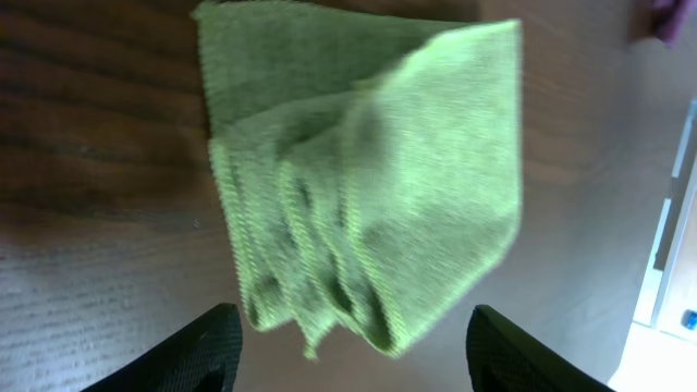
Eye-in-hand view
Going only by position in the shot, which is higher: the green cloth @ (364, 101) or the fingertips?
The green cloth @ (364, 101).
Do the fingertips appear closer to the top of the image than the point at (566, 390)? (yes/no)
Yes.
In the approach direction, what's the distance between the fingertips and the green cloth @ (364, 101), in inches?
Approx. 2.2 in.
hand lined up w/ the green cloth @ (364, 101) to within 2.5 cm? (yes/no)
no
